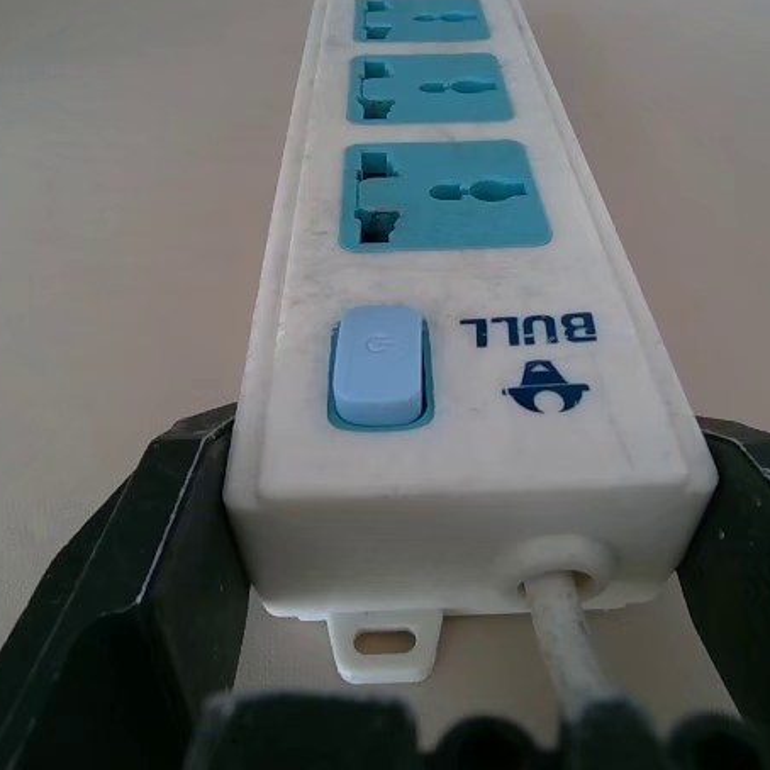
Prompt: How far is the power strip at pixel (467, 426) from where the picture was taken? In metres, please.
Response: Looking through the camera, the power strip at pixel (467, 426) is about 0.077 metres away.

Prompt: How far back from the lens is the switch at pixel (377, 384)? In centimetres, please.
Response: From where the picture was taken, the switch at pixel (377, 384) is about 7.8 centimetres away.

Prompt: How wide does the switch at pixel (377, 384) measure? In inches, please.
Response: The estimated width of the switch at pixel (377, 384) is 0.4 inches.

